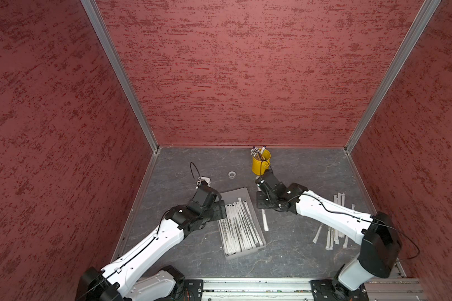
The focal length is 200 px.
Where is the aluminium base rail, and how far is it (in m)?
(383, 290), 0.773 m
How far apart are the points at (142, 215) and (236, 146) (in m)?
0.639
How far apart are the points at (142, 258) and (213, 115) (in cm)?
80.1
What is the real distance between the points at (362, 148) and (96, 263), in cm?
137.9
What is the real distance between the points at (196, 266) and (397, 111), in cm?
107.7
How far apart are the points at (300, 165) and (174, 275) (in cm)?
82.1
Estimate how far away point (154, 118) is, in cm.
111.4
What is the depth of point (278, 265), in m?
0.819
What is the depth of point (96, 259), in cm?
77.8
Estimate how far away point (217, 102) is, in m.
1.026
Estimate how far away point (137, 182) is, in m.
1.085
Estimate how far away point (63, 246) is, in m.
0.634
